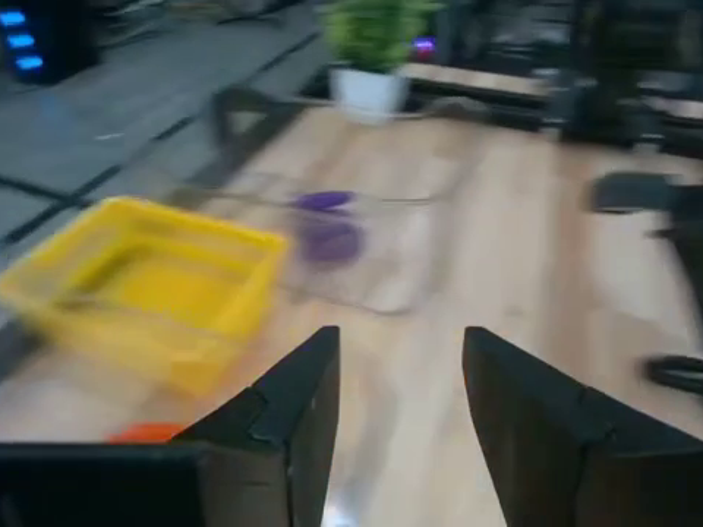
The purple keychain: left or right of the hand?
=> left
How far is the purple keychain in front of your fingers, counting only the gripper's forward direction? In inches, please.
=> 12.1 inches
